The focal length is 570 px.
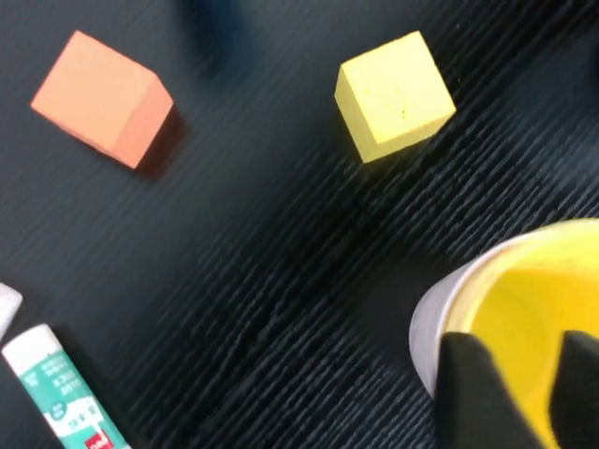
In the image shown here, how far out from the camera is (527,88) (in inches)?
11.14

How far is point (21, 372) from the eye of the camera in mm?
240

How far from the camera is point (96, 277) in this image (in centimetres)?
27.0

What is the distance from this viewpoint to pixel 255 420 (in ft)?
0.84

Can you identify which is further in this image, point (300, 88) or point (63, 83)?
point (300, 88)

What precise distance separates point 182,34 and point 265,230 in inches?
4.28

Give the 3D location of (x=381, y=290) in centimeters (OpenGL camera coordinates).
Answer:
(3.7, -2.8, -26.7)

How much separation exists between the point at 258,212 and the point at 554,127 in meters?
0.15

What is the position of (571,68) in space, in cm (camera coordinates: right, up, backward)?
(13.3, 8.0, -28.4)

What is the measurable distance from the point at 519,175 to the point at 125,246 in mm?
192

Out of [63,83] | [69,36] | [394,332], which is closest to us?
[63,83]

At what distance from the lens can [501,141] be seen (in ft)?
0.91

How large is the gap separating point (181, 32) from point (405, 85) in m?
0.12

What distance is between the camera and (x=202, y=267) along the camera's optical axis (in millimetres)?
270

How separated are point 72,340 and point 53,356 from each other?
1.8 cm

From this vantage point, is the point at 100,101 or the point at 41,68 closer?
the point at 100,101

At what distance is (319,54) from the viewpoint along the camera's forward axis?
28.8cm

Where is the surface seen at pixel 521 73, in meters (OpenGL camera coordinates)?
(0.109, 0.078, -0.284)

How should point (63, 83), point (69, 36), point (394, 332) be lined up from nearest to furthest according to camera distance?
1. point (63, 83)
2. point (394, 332)
3. point (69, 36)

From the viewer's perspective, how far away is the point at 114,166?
10.98 inches

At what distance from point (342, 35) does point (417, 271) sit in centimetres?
12.4

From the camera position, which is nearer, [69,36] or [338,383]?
[338,383]

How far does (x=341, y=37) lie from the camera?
0.29 meters
